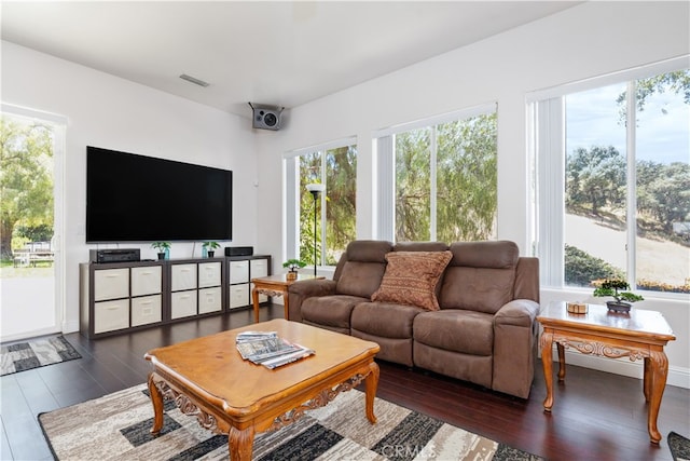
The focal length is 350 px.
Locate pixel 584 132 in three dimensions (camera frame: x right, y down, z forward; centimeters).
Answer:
(201, -82, 292)

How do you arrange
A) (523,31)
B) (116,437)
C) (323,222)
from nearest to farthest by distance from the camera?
(116,437)
(523,31)
(323,222)

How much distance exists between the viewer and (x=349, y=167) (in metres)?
4.61

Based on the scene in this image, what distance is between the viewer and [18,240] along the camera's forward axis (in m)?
3.59

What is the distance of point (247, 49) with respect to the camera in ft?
11.5

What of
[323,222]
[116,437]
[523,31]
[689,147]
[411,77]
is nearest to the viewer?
[116,437]

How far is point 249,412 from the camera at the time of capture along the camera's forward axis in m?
1.24

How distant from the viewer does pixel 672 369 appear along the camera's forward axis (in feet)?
8.11

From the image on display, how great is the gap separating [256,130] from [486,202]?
3.84 metres

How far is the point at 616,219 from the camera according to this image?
2.79 metres

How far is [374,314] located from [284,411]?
4.77 ft

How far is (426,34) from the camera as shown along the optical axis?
3252 millimetres

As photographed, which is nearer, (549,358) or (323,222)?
(549,358)

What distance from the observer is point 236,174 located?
17.8 feet

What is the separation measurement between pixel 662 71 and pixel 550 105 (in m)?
0.73

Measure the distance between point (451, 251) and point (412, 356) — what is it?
101cm

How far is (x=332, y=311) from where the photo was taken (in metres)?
3.01

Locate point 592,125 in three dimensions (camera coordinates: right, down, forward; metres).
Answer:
(2.06, -0.87, 2.89)

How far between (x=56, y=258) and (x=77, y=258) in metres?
0.18

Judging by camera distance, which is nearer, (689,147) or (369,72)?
(689,147)

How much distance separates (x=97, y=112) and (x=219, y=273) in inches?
92.9

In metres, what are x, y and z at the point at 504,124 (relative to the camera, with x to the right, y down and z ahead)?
(1.48, -0.98, 3.24)
